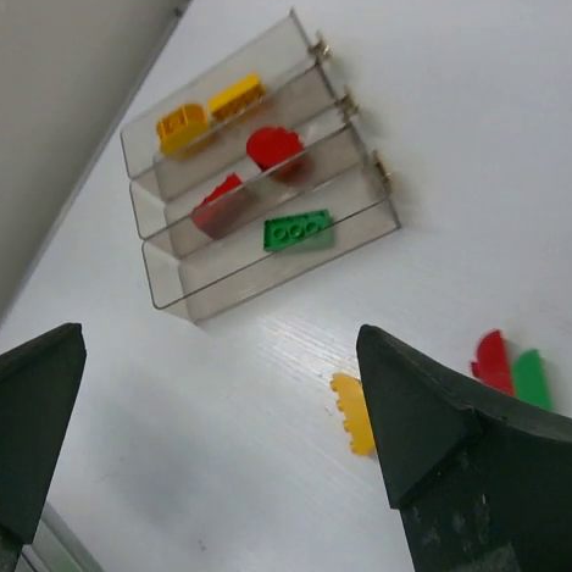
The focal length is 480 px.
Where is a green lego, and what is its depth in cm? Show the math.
Pixel: (284, 231)
Edges: (264, 234), (332, 228)
Apparent size = √((332 - 264)² + (234 - 228)²) = 68 px
Physical size ≈ 6.6 cm
Depth = focal length · physical size / apparent size = 480 · 6.6 / 68 = 46.6 cm
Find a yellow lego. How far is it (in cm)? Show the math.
Pixel: (350, 401)
Edges: (342, 374), (367, 454)
Apparent size = √((367 - 342)² + (454 - 374)²) = 84 px
Physical size ≈ 6.0 cm
Depth = focal length · physical size / apparent size = 480 · 6.0 / 84 = 34.3 cm
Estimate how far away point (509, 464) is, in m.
0.067
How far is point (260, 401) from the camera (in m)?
0.426
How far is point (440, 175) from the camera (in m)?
0.414
